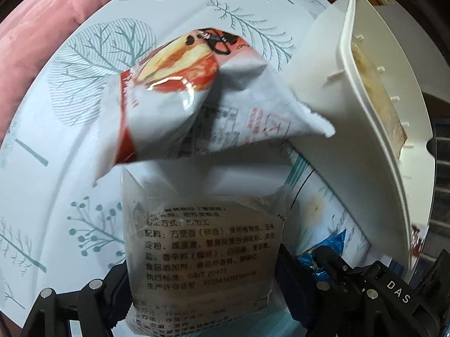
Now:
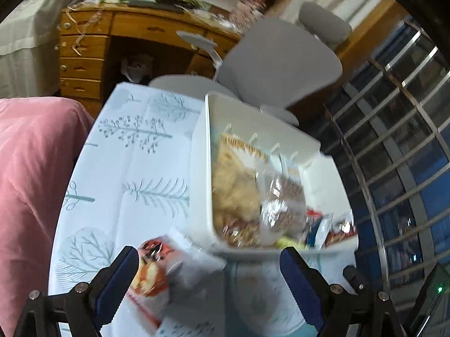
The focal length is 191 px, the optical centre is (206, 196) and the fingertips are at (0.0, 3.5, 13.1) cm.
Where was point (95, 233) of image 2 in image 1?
[137, 26]
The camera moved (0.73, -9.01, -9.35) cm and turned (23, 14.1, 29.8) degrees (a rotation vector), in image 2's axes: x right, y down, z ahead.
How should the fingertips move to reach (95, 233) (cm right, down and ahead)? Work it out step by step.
In image 1: (137, 26)
Lens distortion: too large to triangulate
Depth by eye: about 20.7 cm
Right of the camera: about -14.0 cm
Down from the camera: about 4.7 cm
Offset = (right, down, depth) - fingertips = (-14.0, 4.7, 20.7) - (0.0, 3.5, 13.1) = (-14.0, 1.2, 7.6) cm
If I closed now, would that point be between the fingertips? no
